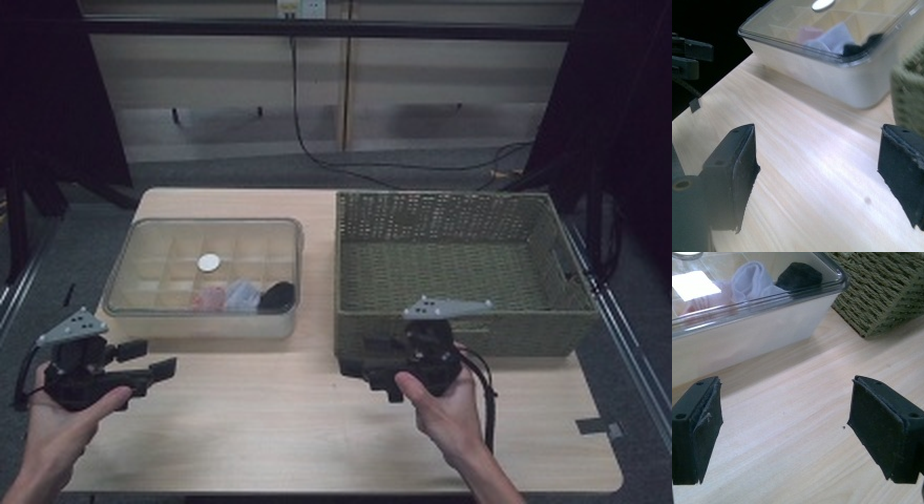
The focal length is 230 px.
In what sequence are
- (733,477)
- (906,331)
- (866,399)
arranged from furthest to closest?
(906,331), (733,477), (866,399)

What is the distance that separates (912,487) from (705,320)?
23.6 cm

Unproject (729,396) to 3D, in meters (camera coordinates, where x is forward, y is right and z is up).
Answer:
(0.212, -0.066, -0.018)

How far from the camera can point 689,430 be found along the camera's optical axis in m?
0.063

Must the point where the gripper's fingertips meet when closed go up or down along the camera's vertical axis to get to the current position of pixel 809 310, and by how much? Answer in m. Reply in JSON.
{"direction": "up", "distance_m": 0.075}

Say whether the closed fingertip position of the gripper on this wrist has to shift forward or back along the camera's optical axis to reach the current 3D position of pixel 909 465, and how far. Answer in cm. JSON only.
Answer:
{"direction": "back", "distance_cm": 3.7}

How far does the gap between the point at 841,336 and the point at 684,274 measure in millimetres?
211

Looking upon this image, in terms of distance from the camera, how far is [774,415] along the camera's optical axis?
219mm

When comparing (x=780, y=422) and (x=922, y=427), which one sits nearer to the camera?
(x=922, y=427)

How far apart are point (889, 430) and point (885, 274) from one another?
260 millimetres

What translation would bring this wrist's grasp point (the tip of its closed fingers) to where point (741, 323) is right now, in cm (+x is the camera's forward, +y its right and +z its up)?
(6.5, -3.9, 5.1)

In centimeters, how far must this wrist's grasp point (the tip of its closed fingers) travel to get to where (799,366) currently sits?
15.4

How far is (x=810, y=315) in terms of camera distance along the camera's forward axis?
0.800 ft

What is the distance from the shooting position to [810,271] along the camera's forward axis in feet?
0.857

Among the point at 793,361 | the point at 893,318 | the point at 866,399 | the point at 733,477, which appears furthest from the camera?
the point at 893,318

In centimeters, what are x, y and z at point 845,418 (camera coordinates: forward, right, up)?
(24.7, 4.9, -4.2)

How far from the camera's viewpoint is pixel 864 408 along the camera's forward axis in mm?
93

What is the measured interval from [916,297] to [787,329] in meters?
0.196

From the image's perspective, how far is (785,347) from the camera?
27.4 cm

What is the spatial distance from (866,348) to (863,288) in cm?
7.9

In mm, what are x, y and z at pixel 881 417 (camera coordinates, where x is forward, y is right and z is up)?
(83, 28, -14)

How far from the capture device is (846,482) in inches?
8.18

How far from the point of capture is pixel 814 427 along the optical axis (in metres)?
0.227

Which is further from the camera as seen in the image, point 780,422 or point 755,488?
point 780,422

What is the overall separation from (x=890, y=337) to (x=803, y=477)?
25.8cm

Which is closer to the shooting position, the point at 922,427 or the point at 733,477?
the point at 922,427

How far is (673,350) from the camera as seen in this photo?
153mm
